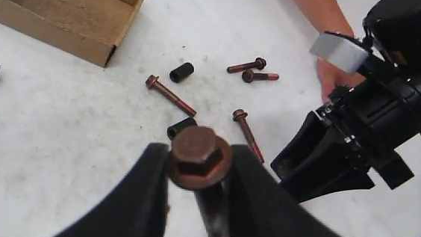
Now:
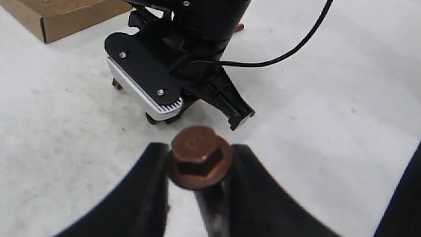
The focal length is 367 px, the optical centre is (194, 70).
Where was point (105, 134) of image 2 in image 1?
[124, 125]
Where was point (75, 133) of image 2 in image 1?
[97, 113]
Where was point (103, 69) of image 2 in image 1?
[141, 65]
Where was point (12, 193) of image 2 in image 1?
[25, 144]
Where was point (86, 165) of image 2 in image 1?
[97, 147]
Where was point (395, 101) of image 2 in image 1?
[396, 206]
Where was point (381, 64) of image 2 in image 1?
hidden
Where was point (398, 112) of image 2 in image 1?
[395, 218]
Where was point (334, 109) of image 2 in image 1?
hidden
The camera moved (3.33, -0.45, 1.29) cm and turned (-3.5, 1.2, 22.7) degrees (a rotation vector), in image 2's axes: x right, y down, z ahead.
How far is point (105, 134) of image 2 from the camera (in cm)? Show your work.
Same point in image 1: (124, 125)
Lens distortion: small
Without the rotation = (124, 125) rotated by (3.5, -1.2, -22.7) degrees = (139, 127)
Shift in x = 139 − 105 = 34 px
Pixels from centre = 139 − 194 = -55 px
Depth = (focal length × move right − pixels from centre × move ahead) ÷ shift = (367 × 3.33 − (-55) × 1.29) ÷ 34 = (1222.11 − (-70.95)) ÷ 34 = 1293.06 ÷ 34 = 38.0 cm
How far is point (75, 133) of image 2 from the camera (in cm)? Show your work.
Same point in image 1: (97, 113)
Lens distortion: small
Without the rotation = (97, 113) rotated by (3.5, -1.2, -22.7) degrees = (109, 127)
Shift in x = 109 − 75 = 34 px
Pixels from centre = 109 − 194 = -85 px
Depth = (focal length × move right − pixels from centre × move ahead) ÷ shift = (367 × 3.33 − (-85) × 1.29) ÷ 34 = (1222.11 − (-109.65)) ÷ 34 = 1331.76 ÷ 34 = 39.2 cm
